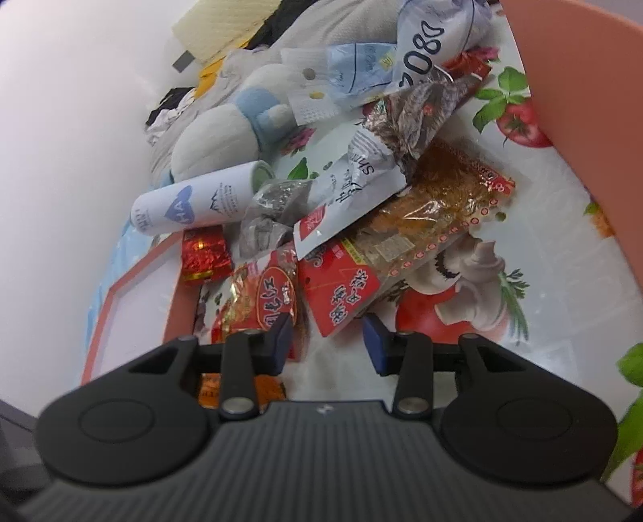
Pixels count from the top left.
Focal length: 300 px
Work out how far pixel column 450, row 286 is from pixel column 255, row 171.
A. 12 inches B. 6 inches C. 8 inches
C.
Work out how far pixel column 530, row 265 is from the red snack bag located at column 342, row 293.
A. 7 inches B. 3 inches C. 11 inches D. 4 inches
D.
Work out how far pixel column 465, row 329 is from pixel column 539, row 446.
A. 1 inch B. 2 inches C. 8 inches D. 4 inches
D.
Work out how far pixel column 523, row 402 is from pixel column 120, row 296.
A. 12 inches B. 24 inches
B.
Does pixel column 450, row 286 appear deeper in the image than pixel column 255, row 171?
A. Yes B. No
B.
